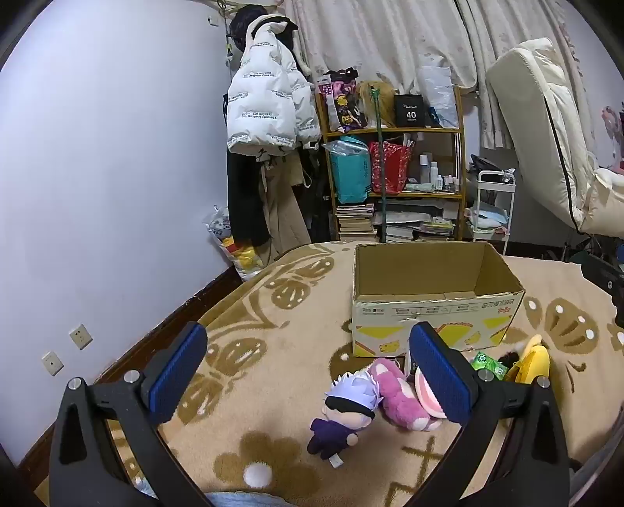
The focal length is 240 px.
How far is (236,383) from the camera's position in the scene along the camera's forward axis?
310 mm

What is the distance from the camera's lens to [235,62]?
111.6cm

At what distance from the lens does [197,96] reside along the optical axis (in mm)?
1008

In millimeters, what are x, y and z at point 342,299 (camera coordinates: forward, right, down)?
(459, 65, 88)

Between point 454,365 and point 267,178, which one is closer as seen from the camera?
point 454,365

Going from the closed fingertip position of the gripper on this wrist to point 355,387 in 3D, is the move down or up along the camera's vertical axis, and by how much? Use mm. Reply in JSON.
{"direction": "down", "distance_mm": 111}

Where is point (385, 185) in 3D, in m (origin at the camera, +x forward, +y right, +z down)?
(1.101, 0.376, -0.335)

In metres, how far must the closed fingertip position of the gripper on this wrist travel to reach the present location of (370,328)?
0.181

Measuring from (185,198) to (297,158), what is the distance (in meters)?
0.608

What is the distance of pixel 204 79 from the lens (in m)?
1.018

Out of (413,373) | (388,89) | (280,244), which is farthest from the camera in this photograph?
(280,244)

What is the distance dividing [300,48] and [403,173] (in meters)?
0.912

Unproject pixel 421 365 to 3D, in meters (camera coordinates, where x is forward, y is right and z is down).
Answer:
(0.088, 0.049, 0.048)

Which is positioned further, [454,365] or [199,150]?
[199,150]

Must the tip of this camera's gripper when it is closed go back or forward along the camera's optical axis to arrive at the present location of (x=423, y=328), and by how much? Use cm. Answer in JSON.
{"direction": "back", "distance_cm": 3.7}

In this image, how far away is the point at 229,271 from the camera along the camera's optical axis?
1.391 m

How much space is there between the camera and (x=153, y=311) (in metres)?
0.961

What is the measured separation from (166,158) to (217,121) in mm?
402

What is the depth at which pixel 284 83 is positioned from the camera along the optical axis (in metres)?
0.827

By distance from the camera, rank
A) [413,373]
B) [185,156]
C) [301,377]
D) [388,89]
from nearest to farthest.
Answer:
[413,373]
[301,377]
[388,89]
[185,156]

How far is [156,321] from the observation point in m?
0.975

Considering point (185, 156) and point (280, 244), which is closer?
point (185, 156)

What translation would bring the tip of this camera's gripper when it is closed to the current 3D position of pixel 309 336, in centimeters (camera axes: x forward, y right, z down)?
(25.1, 0.2, 10.0)

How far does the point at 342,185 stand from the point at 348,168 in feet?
0.314

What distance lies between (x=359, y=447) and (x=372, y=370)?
9.7 centimetres

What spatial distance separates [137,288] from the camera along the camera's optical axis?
882 millimetres

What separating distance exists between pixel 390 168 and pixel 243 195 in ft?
2.344
